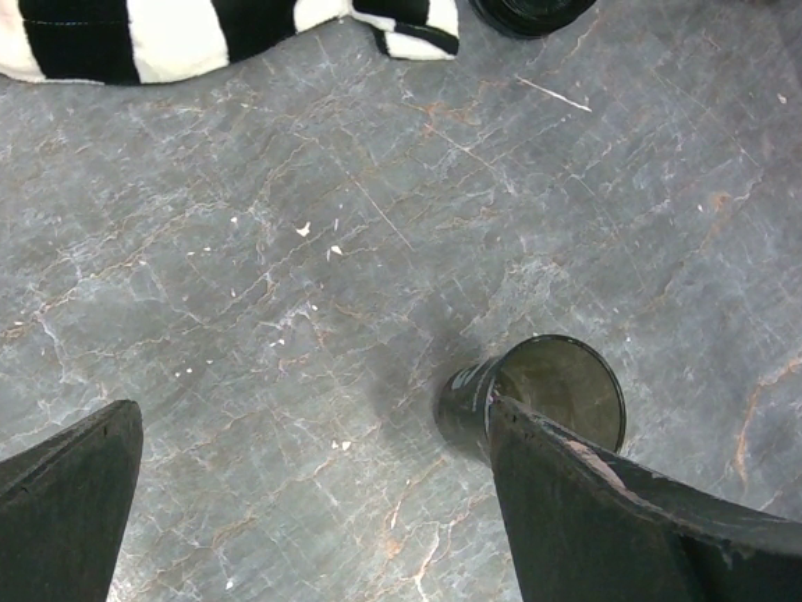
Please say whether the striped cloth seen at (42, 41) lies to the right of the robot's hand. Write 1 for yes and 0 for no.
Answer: 0
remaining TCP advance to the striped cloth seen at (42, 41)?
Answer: 26.1 cm
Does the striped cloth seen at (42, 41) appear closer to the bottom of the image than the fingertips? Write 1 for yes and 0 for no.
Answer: 0
